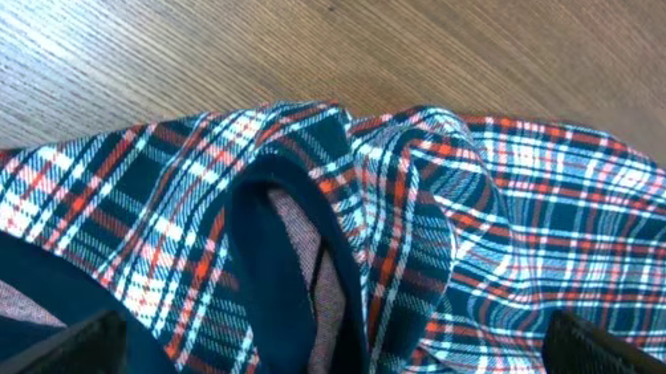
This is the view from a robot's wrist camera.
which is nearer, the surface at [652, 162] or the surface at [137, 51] The surface at [137, 51].
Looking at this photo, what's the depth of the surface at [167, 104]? 0.219 meters.
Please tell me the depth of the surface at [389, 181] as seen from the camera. 0.192 meters.
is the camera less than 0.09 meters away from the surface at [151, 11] No.
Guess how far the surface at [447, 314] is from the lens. 0.242 meters.
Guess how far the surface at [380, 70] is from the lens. 0.252 meters.
